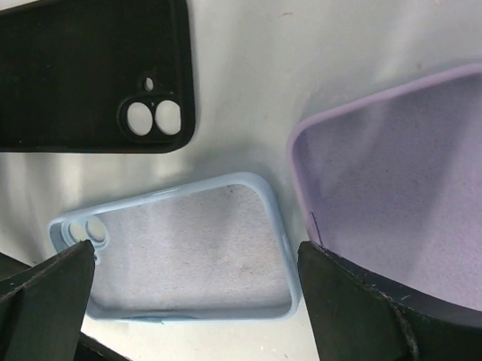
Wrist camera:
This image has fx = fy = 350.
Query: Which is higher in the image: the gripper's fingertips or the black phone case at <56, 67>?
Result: the black phone case at <56, 67>
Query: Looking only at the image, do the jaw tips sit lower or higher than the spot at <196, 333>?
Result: higher
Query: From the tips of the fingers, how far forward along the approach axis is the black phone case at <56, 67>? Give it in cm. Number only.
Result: 9.7
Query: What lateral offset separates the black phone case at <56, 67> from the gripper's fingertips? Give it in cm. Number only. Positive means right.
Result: -7.6
